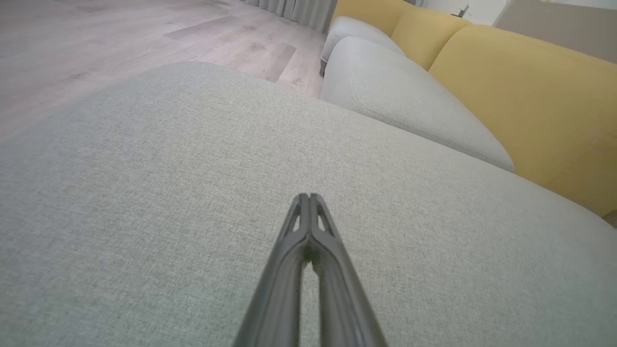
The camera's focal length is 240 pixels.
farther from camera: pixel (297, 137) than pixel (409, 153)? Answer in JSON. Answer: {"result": false}
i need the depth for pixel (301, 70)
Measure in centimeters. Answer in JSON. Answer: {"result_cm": 171.2}
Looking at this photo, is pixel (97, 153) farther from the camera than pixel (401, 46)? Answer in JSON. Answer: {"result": false}
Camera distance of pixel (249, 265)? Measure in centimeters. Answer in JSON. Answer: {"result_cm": 16.5}
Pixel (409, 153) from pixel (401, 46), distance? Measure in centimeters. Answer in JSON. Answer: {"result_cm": 213.5}
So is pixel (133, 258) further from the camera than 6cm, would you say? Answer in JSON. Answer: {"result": true}
